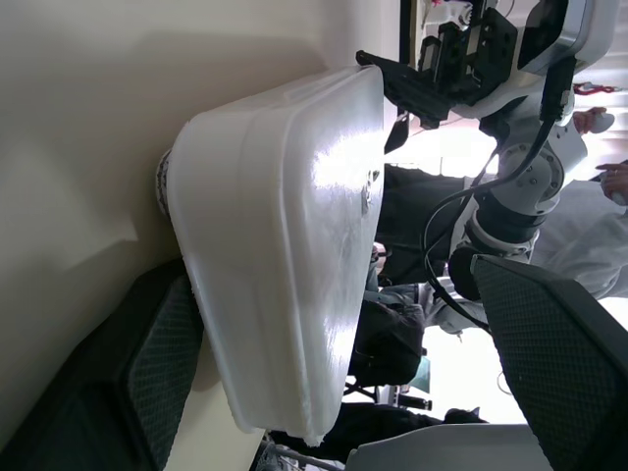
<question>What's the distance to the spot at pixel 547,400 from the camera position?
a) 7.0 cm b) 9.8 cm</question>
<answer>a) 7.0 cm</answer>
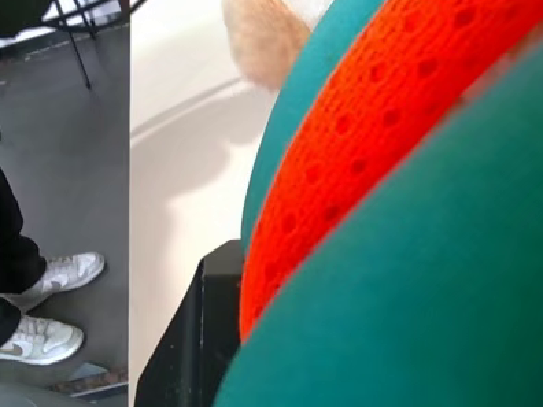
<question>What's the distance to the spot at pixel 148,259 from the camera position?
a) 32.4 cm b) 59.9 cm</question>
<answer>a) 32.4 cm</answer>
